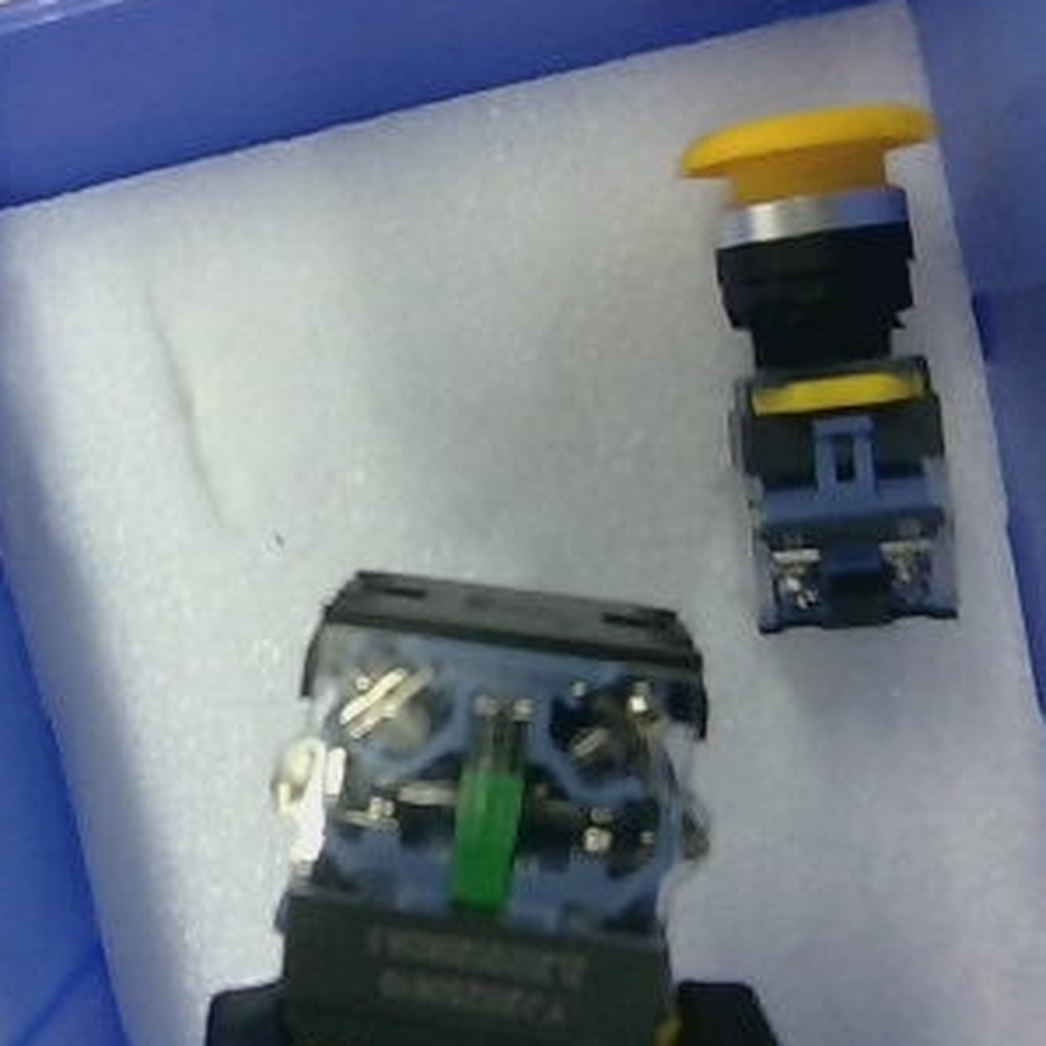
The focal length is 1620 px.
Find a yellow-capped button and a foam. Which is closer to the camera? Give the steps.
Yellow-capped button: pixel (809, 152), depth ≈ 23.9 cm
Foam: pixel (421, 341), depth ≈ 28.0 cm
Comparison: 23.9 < 28.0
Answer: yellow-capped button
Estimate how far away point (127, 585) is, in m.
0.289
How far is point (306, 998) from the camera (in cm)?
14.0
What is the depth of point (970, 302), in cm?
26.9
